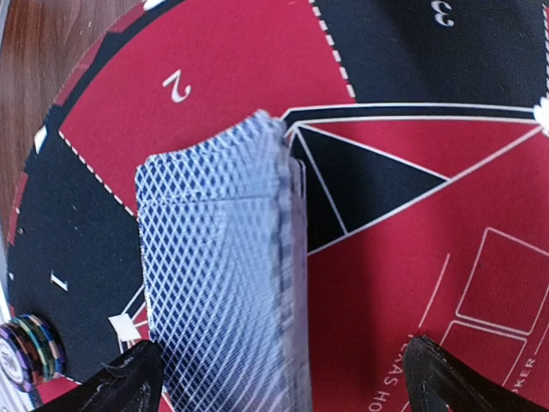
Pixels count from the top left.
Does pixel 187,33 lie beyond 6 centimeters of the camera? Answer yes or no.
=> yes
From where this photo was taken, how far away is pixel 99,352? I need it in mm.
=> Its depth is about 109 millimeters.
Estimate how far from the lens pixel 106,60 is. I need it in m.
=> It's 0.112 meters away.
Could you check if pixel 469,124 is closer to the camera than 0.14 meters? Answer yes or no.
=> yes
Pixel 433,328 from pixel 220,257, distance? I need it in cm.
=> I get 8.1 centimeters.
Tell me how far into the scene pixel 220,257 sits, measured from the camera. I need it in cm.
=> That's 8.6 centimeters.
